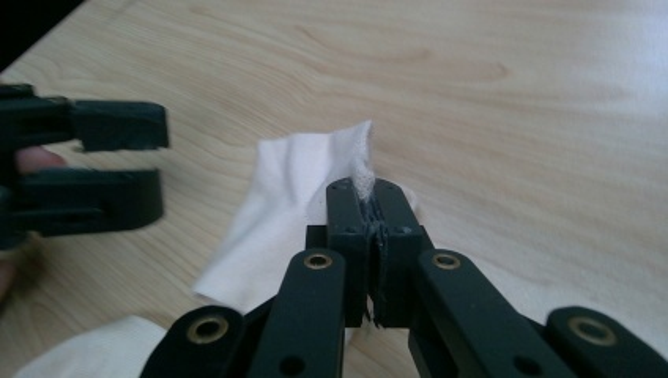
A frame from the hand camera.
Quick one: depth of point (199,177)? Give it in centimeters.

19.0

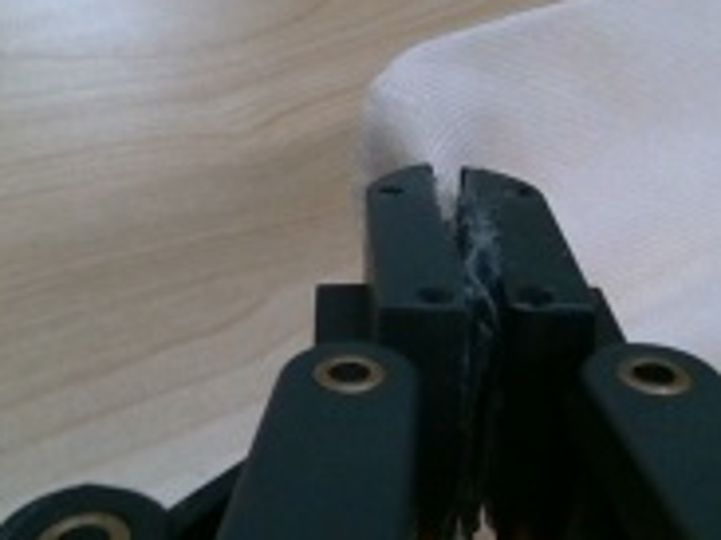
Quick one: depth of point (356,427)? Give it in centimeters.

6.9

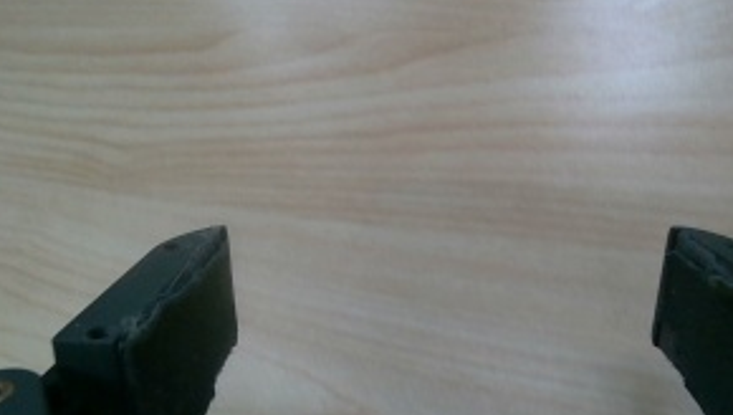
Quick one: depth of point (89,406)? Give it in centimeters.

6.7

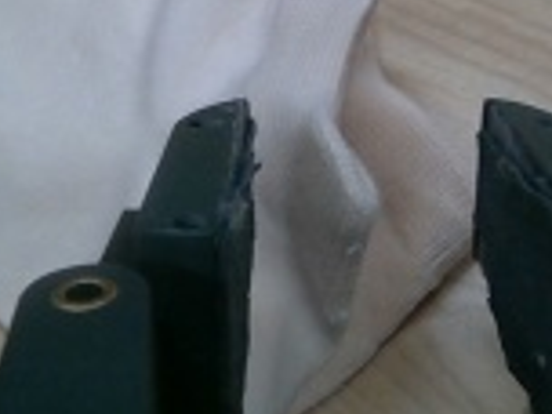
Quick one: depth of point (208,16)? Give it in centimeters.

15.0

